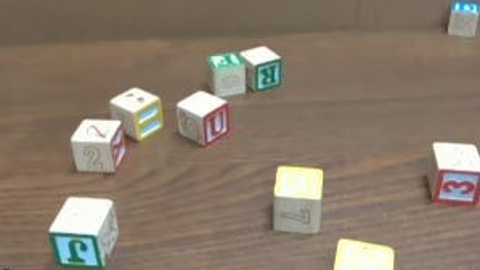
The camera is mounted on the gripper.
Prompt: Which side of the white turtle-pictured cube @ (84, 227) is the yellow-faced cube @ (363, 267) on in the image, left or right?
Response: right

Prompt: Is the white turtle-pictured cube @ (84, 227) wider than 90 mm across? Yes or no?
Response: no

